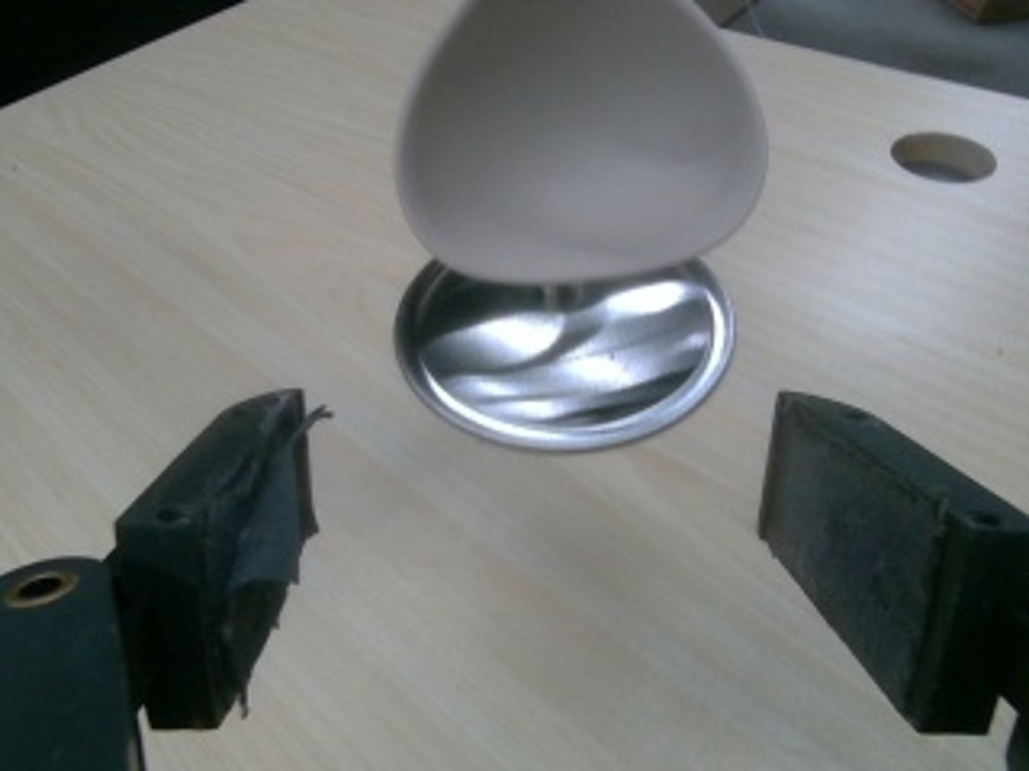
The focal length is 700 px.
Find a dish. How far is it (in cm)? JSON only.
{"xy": [564, 345], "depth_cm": 29.6}
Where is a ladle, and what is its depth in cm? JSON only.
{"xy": [580, 136], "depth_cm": 16.8}
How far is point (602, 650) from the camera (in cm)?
22.0
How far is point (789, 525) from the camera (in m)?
0.093
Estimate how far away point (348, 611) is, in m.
0.236
